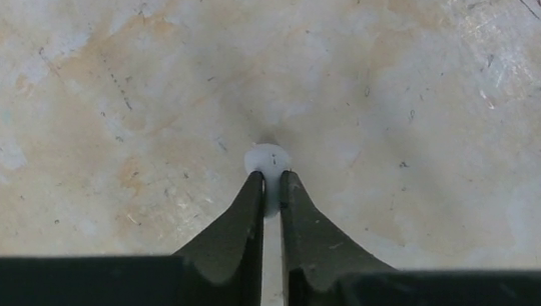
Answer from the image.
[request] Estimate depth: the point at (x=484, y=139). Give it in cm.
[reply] 14.8 centimetres
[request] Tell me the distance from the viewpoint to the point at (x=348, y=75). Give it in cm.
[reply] 15.1 centimetres
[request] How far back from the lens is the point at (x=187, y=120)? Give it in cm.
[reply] 16.5 centimetres
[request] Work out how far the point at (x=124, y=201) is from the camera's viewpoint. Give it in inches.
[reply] 7.0 inches
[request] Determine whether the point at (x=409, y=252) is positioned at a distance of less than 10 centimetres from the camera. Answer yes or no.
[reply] No
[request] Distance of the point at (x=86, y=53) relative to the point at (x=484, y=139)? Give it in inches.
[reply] 5.9 inches
